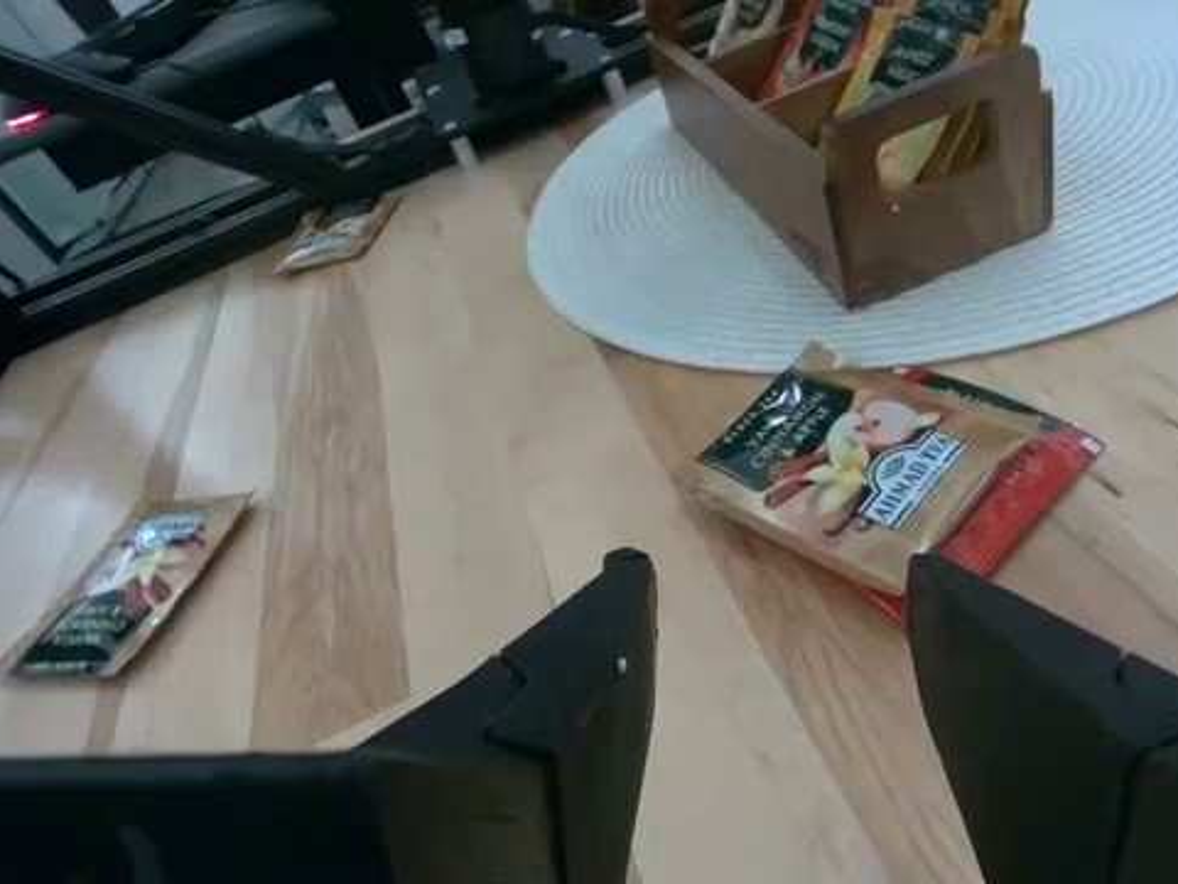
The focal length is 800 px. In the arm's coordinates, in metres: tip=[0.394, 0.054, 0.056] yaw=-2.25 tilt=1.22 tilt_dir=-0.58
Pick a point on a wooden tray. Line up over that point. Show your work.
Wooden tray: at (877, 236)
Where the gripper would land: (854, 809)
Offset right in the image ≈ 0.034 m
Offset up in the image ≈ 0.170 m
Image right, in the arm's axes = (cos(yaw), sin(yaw)) = (cos(-2.25), sin(-2.25)) = (-0.628, -0.778)
Image up, in the arm's axes = (-sin(yaw), cos(yaw)) = (0.778, -0.628)
Move = offset right · image right + offset up · image up = 0.034 · (-0.628, -0.778) + 0.170 · (0.778, -0.628) = (0.111, -0.133) m
Target = tip + move = (0.394, 0.054) + (0.111, -0.133) = (0.505, -0.079) m
Length of the move = √(0.111² + (-0.133)²) = 0.173 m
Lined up before moving (within 0.02 m)? 0.173 ≥ 0.02, so no
